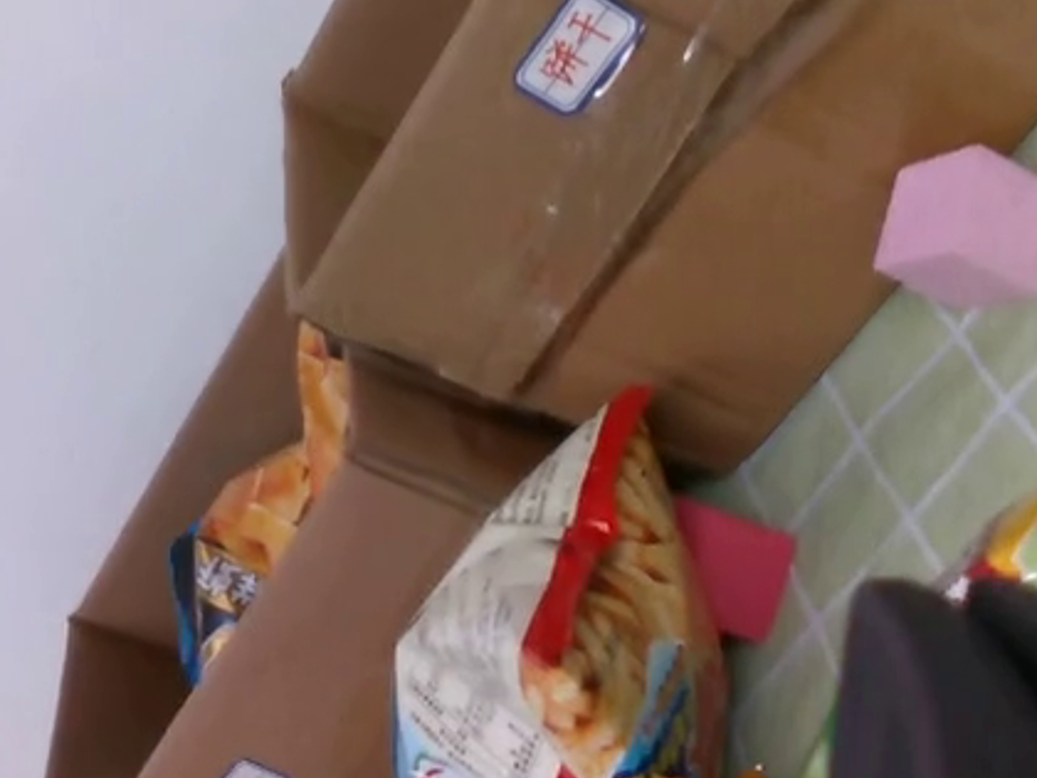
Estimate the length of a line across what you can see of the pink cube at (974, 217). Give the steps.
Real span ≈ 5.3 cm
Edge pixels: (951, 307), (992, 152)
Apparent span = √((992 - 951)² + (307 - 152)²) = 160 px
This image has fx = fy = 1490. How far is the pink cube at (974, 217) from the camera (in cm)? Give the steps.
Distance = focal length × real span / apparent span = 1490 × 5.3 / 160 = 49.4 cm
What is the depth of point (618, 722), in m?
0.420
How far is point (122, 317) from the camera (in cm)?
73.4
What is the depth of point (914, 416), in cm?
49.4
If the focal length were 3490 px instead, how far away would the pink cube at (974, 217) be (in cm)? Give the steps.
Distance = focal length × real span / apparent span = 3490 × 5.3 / 160 = 115.6 cm
